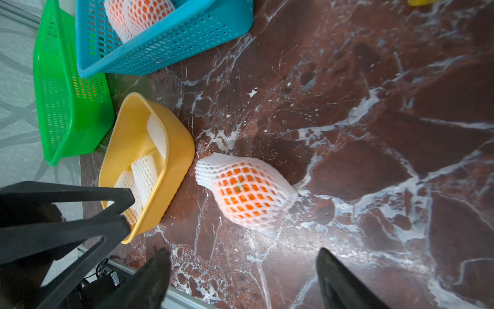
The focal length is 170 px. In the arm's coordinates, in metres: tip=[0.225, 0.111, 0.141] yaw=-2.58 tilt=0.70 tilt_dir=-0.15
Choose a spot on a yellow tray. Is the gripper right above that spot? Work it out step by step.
Yellow tray: at (176, 160)
Spot straight below the gripper: (304, 197)
Offset right in the image ≈ -0.174 m
Offset up in the image ≈ 0.039 m
Image right, in the arm's axes = (cos(yaw), sin(yaw)) = (cos(-2.58), sin(-2.58)) = (-0.846, -0.533)
Image up, in the arm's axes = (-sin(yaw), cos(yaw)) = (0.533, -0.846)
Move = offset right * image right + offset up * image up = -0.174 * (-0.846, -0.533) + 0.039 * (0.533, -0.846) = (0.168, 0.060) m
Target = tip + move = (0.225, 0.111) + (0.168, 0.060) = (0.393, 0.171) m
Distance to move = sqrt(0.168^2 + 0.060^2) = 0.178 m
Lined up (within 0.02 m)? 0.178 >= 0.02, so no
